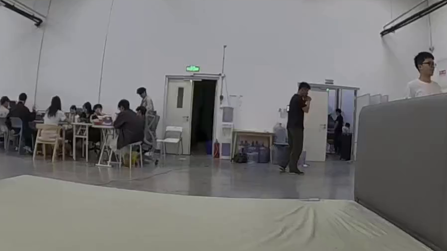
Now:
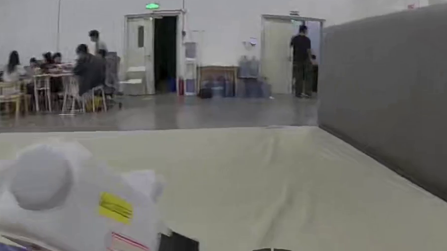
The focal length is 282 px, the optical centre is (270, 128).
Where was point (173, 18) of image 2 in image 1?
[212, 82]
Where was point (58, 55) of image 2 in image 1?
[99, 107]
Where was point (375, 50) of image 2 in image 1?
[410, 132]
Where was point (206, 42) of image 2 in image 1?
[243, 108]
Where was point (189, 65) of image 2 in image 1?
[226, 129]
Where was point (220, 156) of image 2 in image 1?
[262, 227]
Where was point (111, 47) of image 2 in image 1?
[151, 105]
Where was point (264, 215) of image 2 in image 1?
out of view
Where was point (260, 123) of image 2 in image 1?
[294, 191]
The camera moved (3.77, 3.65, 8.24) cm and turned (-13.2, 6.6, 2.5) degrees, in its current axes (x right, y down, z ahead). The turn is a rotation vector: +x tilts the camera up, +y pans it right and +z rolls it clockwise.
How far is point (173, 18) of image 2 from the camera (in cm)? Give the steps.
Same point in image 1: (212, 82)
Lens distortion: too large to triangulate
Estimated depth ≈ 659.6 cm
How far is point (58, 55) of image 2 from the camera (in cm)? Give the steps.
Same point in image 1: (99, 107)
Lens distortion: too large to triangulate
Estimated depth ≈ 527.9 cm
